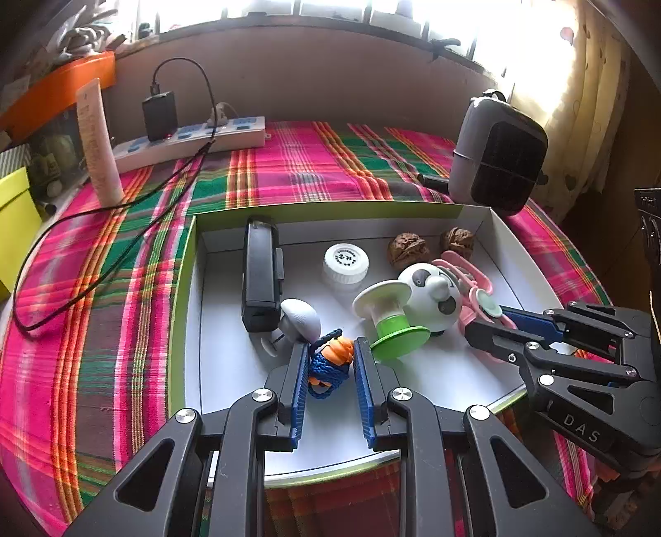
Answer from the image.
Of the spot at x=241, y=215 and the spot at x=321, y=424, the spot at x=241, y=215 is higher.
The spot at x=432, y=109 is 5 cm above the table.
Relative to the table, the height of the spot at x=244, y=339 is 0 cm.
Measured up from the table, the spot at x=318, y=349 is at 2 cm.
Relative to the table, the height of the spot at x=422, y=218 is 2 cm.
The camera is 13 cm above the table.
